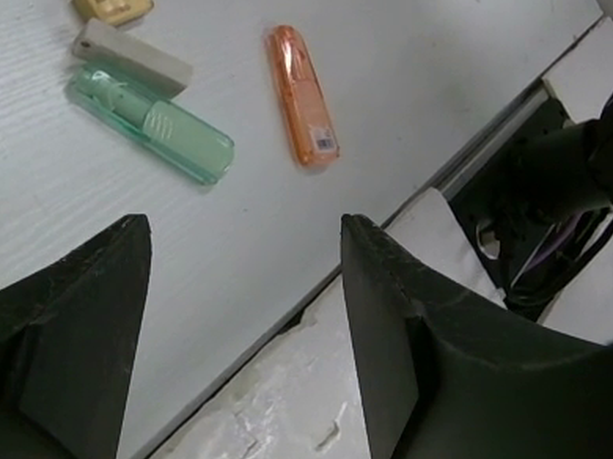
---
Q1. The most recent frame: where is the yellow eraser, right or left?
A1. left

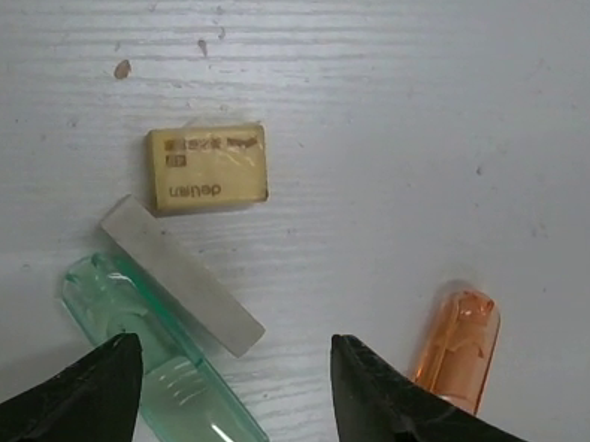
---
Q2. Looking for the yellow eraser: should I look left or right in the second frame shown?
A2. left

